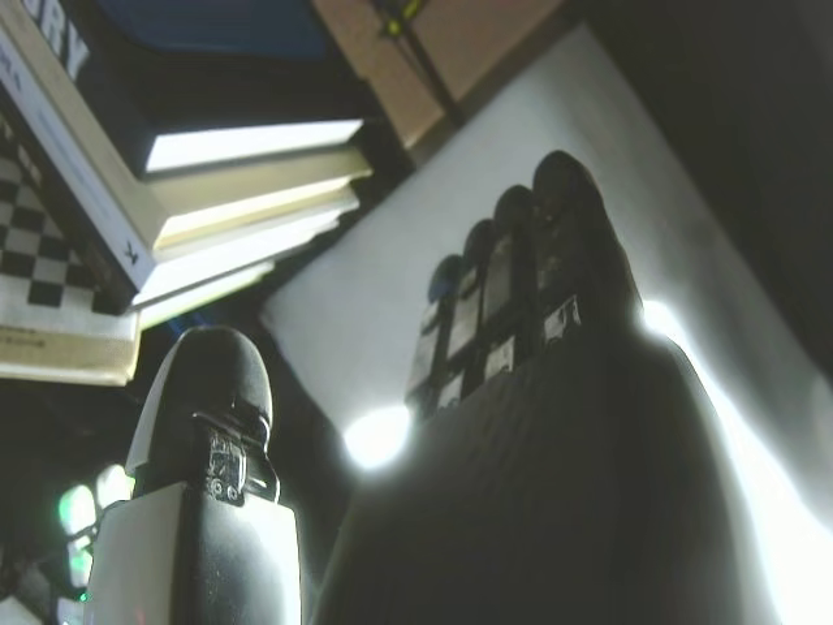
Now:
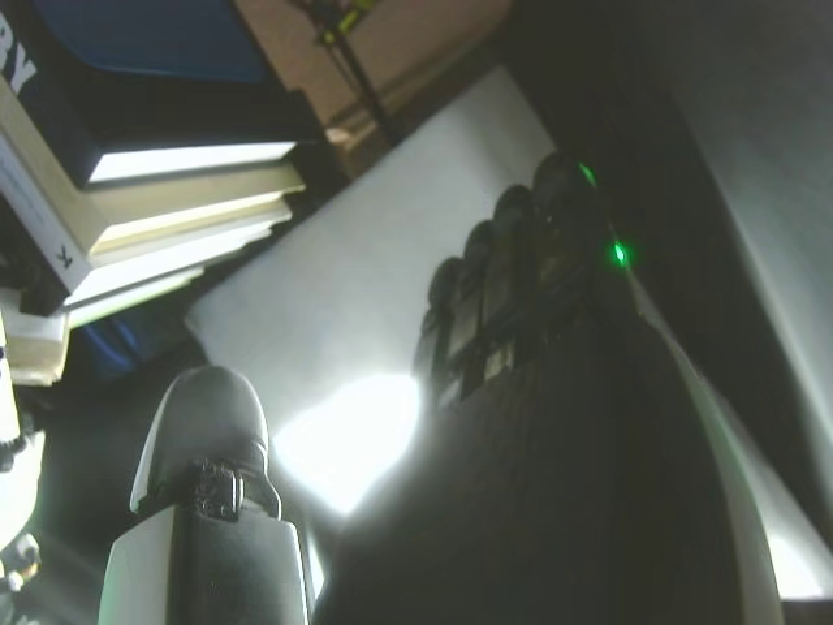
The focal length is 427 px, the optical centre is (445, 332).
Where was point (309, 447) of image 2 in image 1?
[379, 443]
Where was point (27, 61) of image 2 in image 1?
[79, 42]
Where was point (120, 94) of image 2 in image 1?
[175, 73]
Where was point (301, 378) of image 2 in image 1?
[371, 373]
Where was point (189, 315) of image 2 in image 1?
[264, 312]
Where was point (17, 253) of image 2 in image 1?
[88, 251]
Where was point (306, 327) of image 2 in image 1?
[375, 322]
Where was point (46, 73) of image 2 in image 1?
[99, 55]
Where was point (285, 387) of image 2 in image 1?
[356, 382]
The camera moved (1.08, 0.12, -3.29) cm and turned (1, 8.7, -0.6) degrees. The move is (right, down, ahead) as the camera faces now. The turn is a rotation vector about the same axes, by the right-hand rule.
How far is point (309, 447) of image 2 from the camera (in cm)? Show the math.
In image 1: (379, 443)
Lens distortion: small
Without the rotation = (379, 443) rotated by (-1, -8.7, 0.6) degrees = (309, 454)
Parallax in y = 454 - 447 = 7 px, too small to triangulate
Depth by eye ~ 62.2 cm
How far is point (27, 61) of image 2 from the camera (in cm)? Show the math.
In image 1: (79, 42)
Lens distortion: too large to triangulate
Depth by eye ~ 18.3 cm
